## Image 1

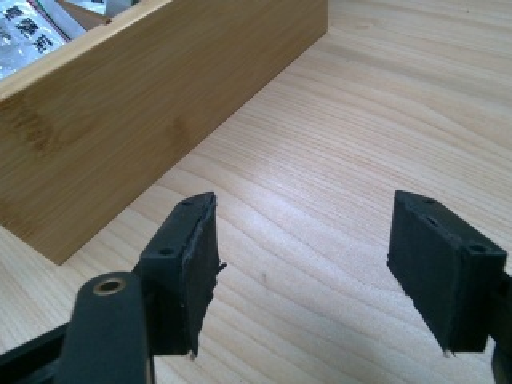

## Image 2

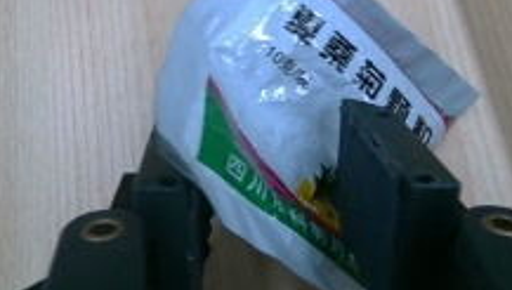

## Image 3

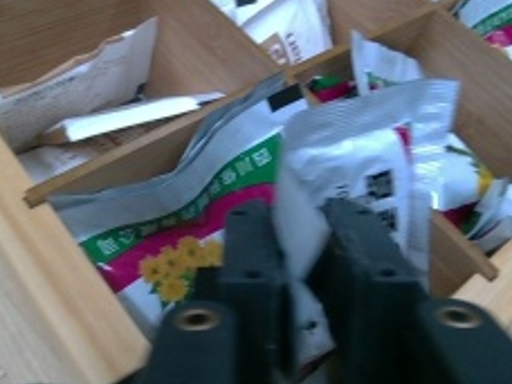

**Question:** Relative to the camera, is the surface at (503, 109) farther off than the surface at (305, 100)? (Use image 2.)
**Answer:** Yep

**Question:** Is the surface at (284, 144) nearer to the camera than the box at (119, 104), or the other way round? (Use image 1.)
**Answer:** It looks like the box at (119, 104) is nearer.

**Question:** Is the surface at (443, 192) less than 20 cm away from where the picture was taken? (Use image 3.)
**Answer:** Yep

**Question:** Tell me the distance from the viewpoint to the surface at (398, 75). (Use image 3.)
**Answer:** Somewhere near 16.0 cm.

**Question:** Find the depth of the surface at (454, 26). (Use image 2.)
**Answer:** The camera is 13.8 cm from the surface at (454, 26).

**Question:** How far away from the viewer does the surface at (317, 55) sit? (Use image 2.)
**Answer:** Close to 8.6 cm.

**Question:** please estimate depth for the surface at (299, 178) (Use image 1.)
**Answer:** Estimated at 17.4 cm.

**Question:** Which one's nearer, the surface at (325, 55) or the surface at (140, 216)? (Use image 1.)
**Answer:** Looks like the surface at (140, 216).

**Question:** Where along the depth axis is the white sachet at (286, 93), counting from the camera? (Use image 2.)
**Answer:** About 8.4 cm from the camera.

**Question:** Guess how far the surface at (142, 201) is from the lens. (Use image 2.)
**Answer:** It's about 7.2 cm away.

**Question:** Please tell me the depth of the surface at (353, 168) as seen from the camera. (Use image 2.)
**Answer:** Around 8.4 cm.

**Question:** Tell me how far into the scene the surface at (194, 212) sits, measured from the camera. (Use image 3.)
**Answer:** Its depth is about 11.6 cm.

